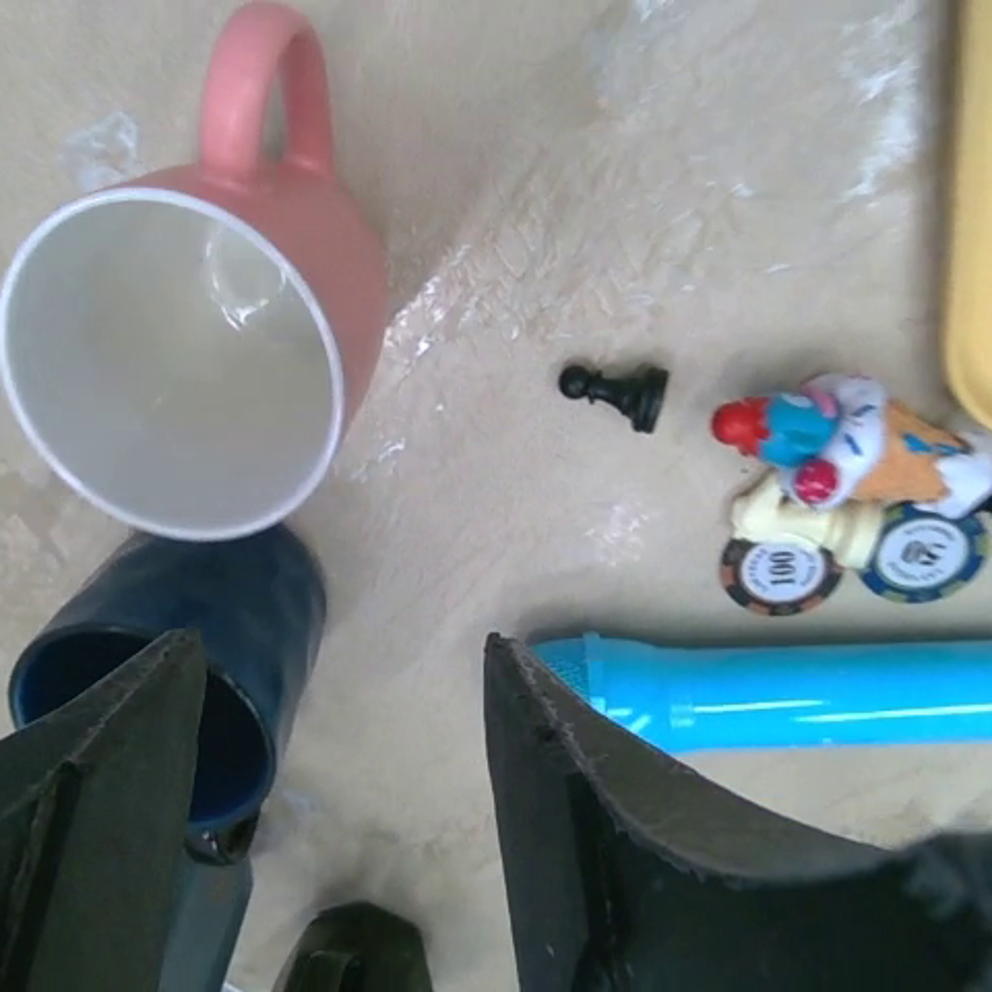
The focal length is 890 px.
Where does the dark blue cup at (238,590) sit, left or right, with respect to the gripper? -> left
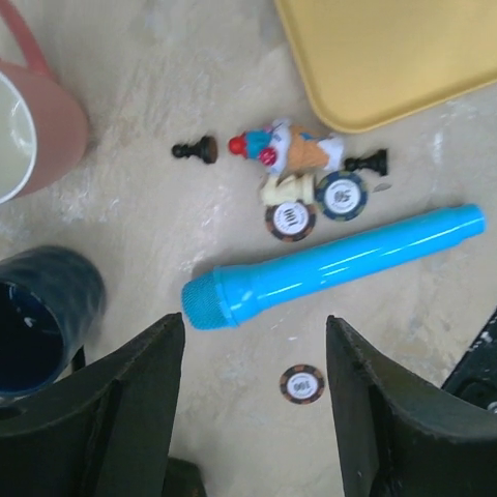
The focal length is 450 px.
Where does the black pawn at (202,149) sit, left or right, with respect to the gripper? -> left
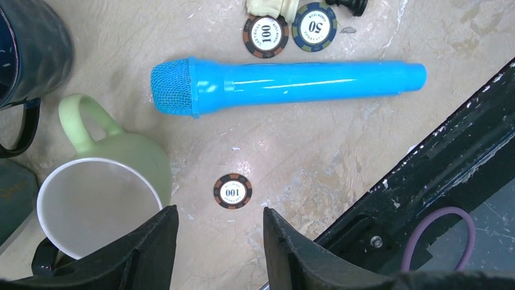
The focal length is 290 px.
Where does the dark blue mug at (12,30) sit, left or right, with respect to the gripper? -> left
